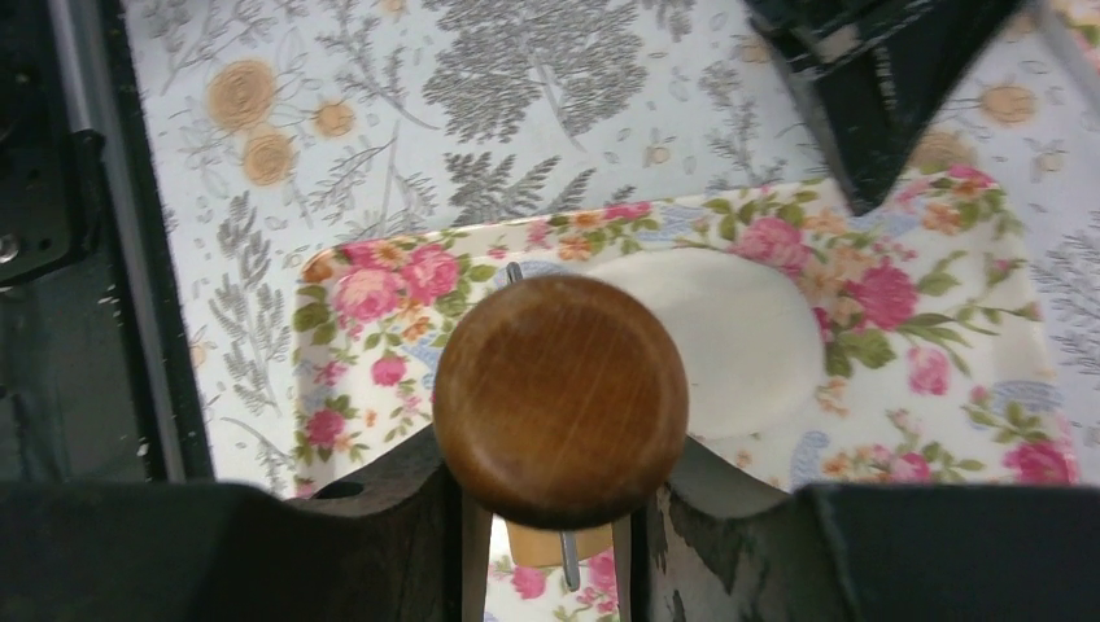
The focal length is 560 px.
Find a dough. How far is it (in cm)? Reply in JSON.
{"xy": [730, 310], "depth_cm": 23.4}
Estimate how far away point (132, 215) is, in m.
0.290
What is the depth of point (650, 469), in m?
0.078
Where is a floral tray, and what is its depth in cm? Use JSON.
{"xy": [933, 411], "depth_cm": 21.7}
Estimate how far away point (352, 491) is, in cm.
7.5
